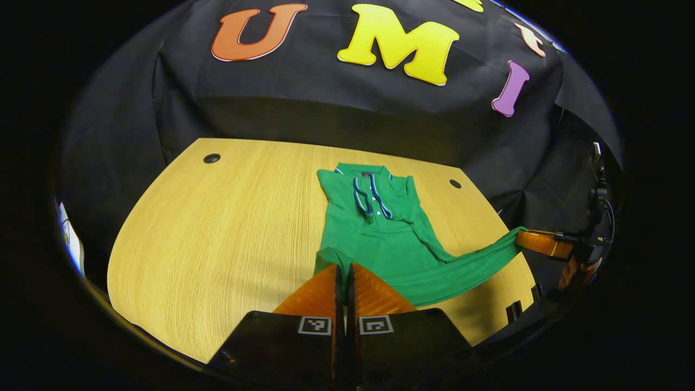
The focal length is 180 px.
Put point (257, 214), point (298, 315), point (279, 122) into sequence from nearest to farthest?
point (298, 315) < point (257, 214) < point (279, 122)

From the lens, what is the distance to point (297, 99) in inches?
15.17

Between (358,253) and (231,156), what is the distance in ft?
1.438

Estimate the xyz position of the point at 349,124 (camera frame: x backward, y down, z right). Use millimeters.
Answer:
(-464, -242, 11)

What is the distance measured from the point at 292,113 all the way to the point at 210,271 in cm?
46.9

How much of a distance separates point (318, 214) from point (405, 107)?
0.409 m

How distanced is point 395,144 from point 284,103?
14.43 inches

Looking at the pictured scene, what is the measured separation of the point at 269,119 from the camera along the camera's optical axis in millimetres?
430

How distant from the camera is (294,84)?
1.134ft

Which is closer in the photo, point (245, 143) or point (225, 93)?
point (225, 93)

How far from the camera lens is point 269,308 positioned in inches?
7.05

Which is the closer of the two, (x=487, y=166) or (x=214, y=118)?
(x=214, y=118)

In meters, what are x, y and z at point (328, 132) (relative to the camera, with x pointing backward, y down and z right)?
(-0.485, -0.221, -0.052)

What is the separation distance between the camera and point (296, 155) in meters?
0.453

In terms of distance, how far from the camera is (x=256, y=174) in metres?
0.377

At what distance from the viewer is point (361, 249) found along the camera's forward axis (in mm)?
277

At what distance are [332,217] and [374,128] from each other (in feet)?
1.112

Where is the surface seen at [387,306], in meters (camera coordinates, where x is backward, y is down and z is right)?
(-0.075, 0.066, 0.022)

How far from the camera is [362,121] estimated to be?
0.458 metres

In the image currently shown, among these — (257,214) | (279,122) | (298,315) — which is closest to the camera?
(298,315)

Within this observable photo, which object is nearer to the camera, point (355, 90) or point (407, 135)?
point (355, 90)

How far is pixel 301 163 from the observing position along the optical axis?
433mm

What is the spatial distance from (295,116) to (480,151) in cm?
67.6
